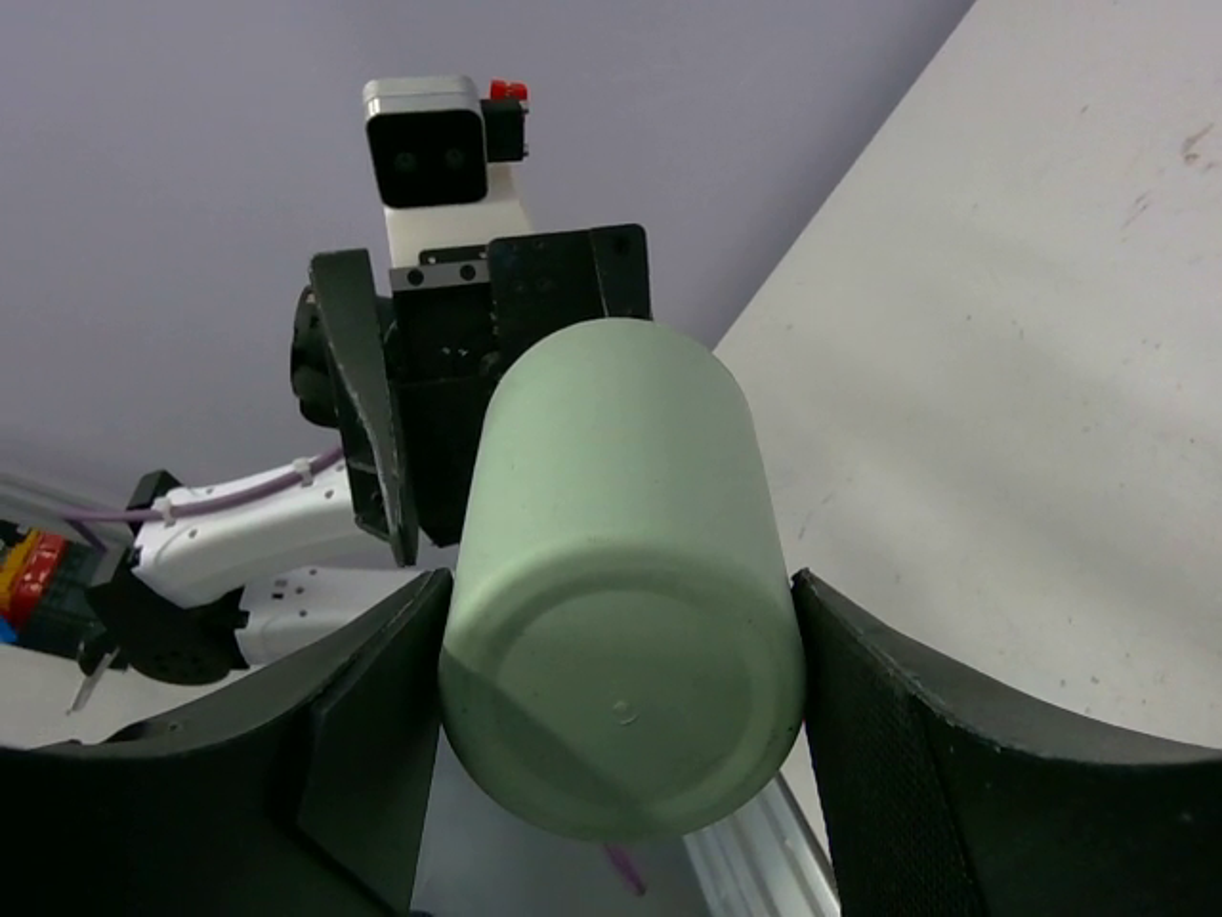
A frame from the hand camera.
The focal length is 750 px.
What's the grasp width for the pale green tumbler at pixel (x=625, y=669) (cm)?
~5.5 centimetres
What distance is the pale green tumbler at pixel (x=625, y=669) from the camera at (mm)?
~117 millimetres
